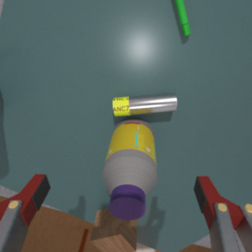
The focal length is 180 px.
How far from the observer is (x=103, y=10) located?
0.593 feet

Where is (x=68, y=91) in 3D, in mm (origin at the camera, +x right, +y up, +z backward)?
(-67, 40, -223)

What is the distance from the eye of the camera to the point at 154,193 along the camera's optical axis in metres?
0.296

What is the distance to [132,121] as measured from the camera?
0.222 m

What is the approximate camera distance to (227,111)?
217mm

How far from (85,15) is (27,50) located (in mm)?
72

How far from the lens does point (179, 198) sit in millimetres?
298

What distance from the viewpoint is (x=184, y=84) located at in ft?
0.678

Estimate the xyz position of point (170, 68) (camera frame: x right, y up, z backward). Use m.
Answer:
(0.049, 0.061, -0.200)

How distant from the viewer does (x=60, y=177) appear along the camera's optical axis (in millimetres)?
295

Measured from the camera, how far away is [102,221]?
30.3 cm

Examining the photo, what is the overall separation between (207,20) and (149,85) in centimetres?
8.1

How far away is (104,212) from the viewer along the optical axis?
1.043 feet

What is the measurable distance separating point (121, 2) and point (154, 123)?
0.427ft

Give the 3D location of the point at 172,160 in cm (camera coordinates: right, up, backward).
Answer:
(6.9, -5.0, -26.0)
